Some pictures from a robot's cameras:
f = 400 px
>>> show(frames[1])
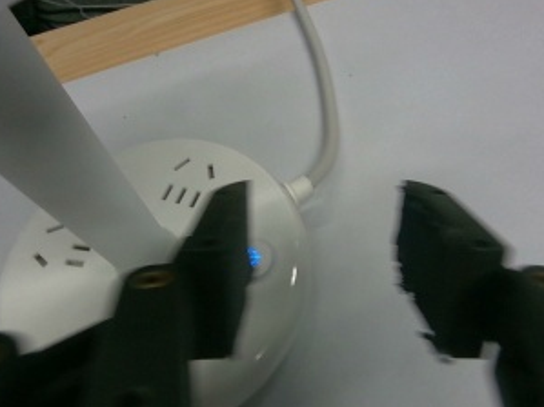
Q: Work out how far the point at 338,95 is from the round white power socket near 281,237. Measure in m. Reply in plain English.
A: About 0.110 metres, straight-line.
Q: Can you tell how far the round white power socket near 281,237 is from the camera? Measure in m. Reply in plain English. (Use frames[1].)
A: It's roughly 0.147 metres from the lens.
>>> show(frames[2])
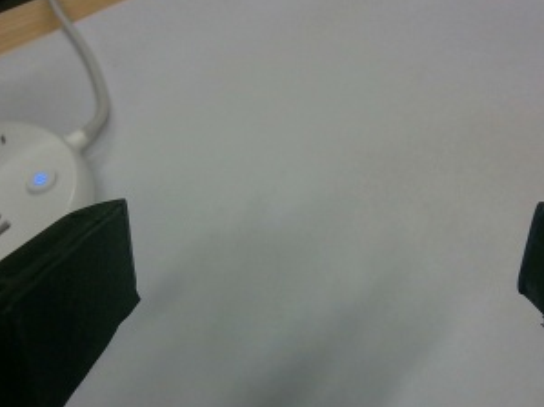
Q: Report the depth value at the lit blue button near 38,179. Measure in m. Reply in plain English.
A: The lit blue button near 38,179 sits about 0.215 metres away.
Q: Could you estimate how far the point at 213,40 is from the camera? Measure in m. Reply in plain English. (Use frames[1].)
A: 0.255 metres from the camera.
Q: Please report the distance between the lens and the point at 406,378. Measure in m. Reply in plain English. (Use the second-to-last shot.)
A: Estimated at 0.146 metres.
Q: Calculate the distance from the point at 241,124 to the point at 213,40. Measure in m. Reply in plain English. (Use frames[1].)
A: 0.075 metres
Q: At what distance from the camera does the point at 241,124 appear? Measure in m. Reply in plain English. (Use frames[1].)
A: Approximately 0.218 metres.
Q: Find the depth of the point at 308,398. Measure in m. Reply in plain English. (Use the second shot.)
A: I'd estimate 0.183 metres.
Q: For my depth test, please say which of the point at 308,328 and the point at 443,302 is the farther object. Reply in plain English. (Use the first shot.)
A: I'd go with the point at 308,328.
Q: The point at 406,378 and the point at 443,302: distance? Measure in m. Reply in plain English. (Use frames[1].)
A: It comes to 0.081 metres.
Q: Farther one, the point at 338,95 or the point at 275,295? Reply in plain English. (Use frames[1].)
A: My answer is the point at 338,95.
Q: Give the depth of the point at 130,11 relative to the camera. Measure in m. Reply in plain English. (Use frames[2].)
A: I'd say 0.351 metres.
